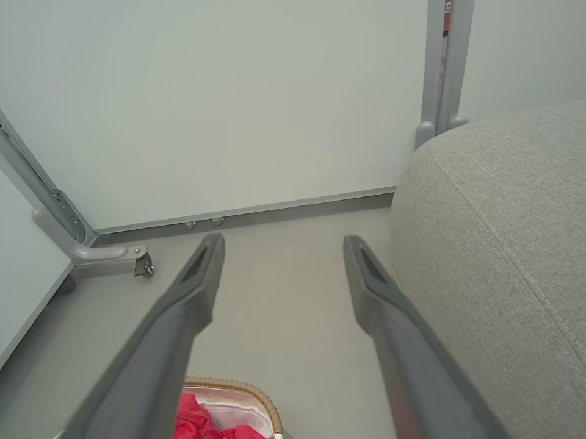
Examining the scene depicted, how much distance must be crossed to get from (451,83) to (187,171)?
647 millimetres

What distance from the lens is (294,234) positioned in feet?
2.84

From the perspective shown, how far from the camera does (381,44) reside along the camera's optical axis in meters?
0.62

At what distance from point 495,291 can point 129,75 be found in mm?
764

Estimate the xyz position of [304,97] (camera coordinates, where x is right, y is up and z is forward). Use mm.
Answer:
(24, 269, 683)

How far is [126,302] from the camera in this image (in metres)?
0.78

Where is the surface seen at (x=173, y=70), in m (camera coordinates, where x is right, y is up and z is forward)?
(-0.257, 0.322, 0.649)

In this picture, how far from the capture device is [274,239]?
2.840 feet

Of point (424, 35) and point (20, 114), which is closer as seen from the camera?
point (424, 35)

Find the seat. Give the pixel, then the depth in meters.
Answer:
(541, 243), 0.246 meters

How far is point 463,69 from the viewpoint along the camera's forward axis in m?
0.64

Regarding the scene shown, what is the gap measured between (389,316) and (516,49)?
773mm

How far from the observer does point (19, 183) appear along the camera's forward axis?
0.70m

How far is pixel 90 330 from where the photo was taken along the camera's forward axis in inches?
28.22

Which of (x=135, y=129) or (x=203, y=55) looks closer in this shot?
(x=203, y=55)

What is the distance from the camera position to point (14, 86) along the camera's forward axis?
0.66 m

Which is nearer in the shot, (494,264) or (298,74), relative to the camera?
(494,264)

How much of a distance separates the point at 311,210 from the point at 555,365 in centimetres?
76.9
